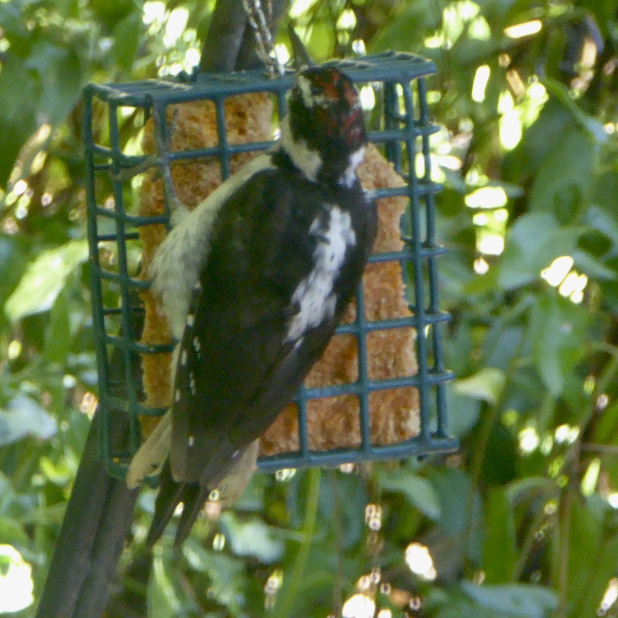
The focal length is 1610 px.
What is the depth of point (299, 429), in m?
0.576
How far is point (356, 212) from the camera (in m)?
0.566
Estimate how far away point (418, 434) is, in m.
0.600
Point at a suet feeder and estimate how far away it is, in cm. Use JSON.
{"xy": [368, 324], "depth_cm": 58.0}
